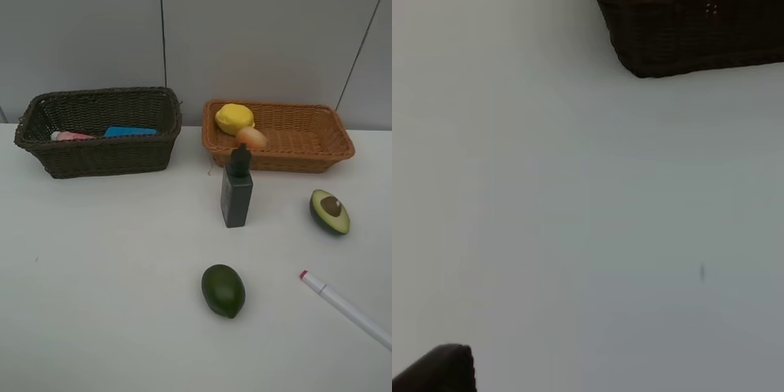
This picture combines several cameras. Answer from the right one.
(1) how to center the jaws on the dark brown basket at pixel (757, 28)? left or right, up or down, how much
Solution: 2.2 inches to the right and 1.2 inches up
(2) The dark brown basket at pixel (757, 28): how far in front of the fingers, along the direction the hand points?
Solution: 11.1 inches
